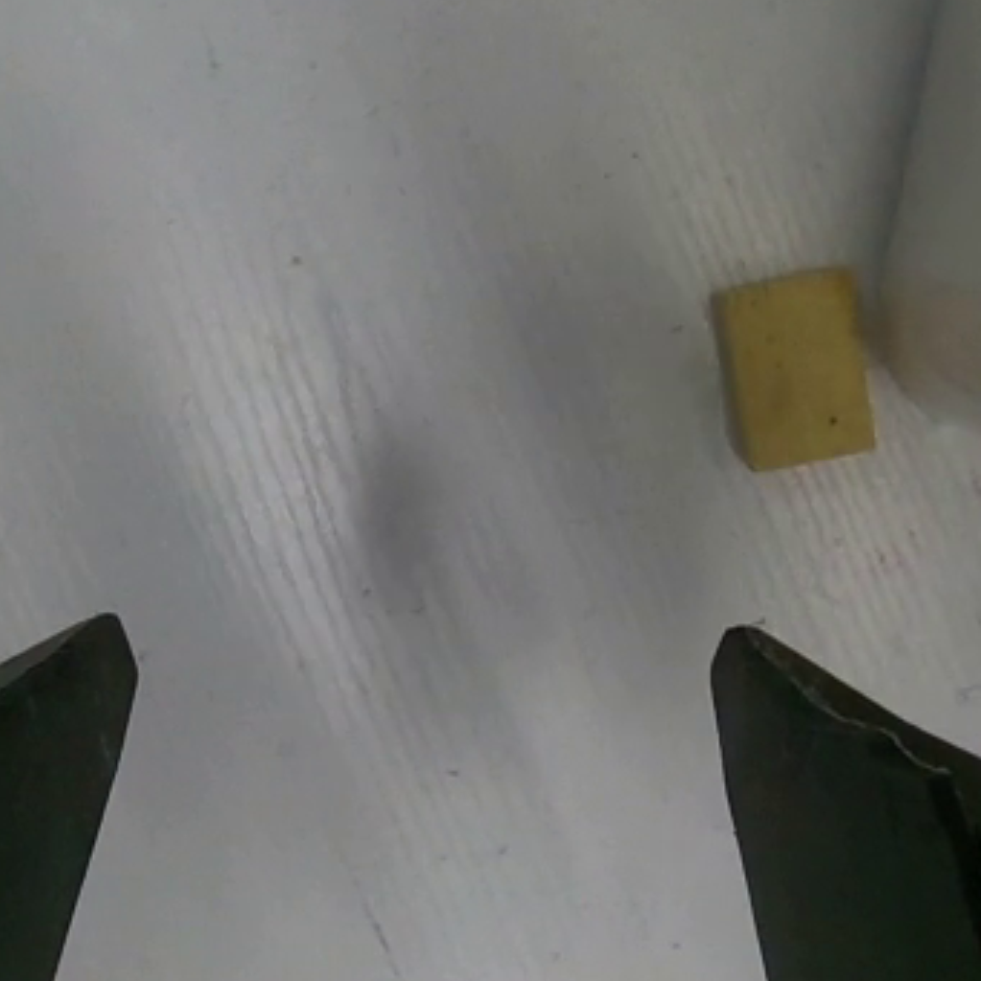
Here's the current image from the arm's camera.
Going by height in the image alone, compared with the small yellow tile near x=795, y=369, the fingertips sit lower.
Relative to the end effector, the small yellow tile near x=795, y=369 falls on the right.
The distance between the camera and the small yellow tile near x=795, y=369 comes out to 19.4 cm.
